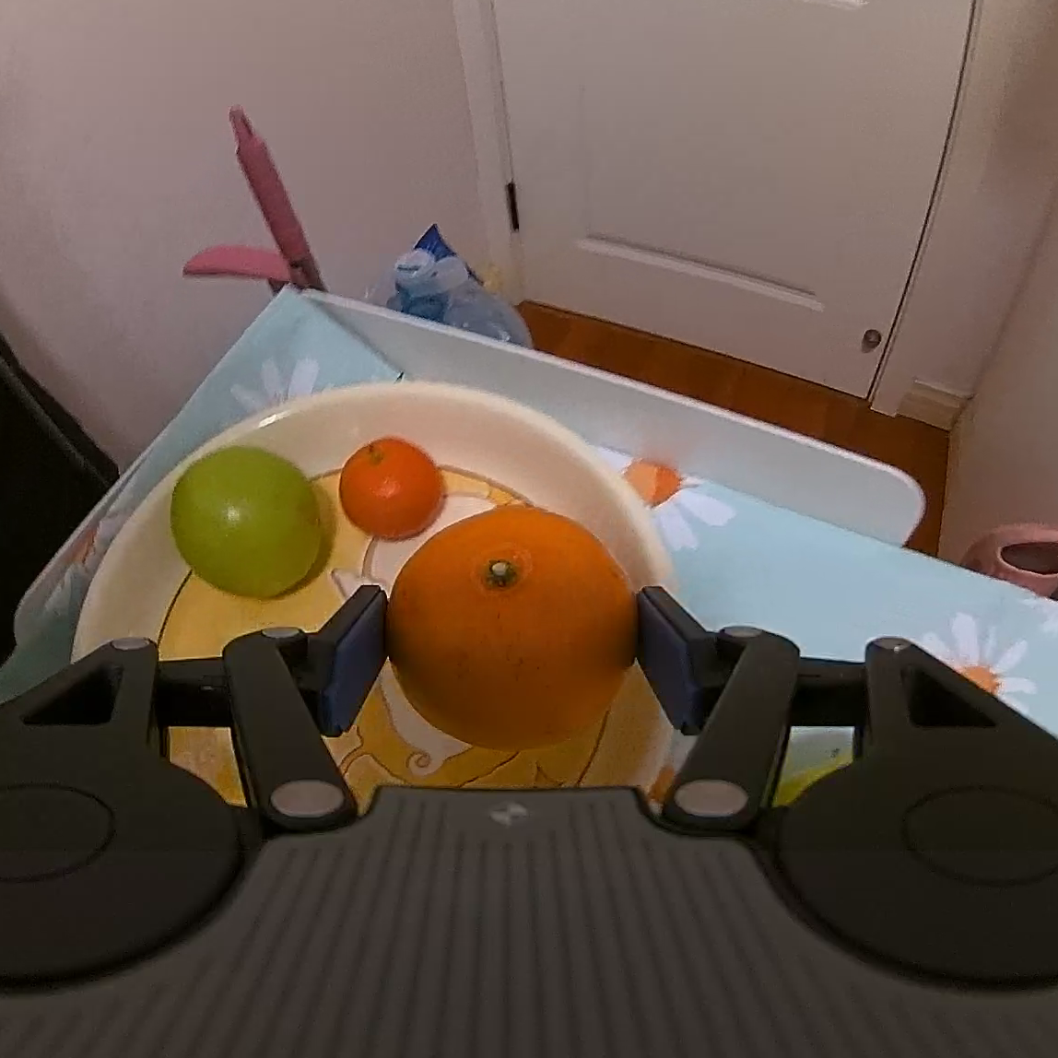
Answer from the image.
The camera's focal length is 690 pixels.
<question>Which way in the image would the large orange near (509, 628) need to slide to cover the green apple, right or left?</question>
<answer>left</answer>
<question>After swapping the large orange near (509, 628) with the green apple, is the green apple on the left or right side of the large orange near (509, 628), as seen by the camera?</question>
<answer>right</answer>
<question>If the arm drove the camera straight at either of the large orange near (509, 628) or the green apple at the same speed, which would leave less time to stop before impact?</question>
<answer>the large orange</answer>
